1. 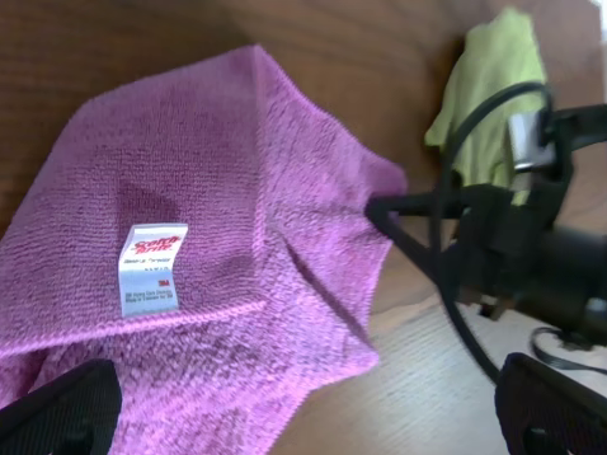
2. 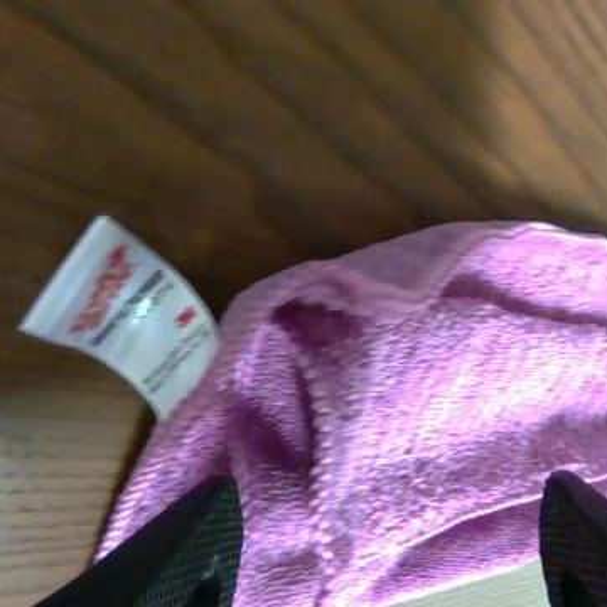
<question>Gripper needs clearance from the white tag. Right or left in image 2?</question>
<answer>right</answer>
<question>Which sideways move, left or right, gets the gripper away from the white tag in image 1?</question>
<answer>right</answer>
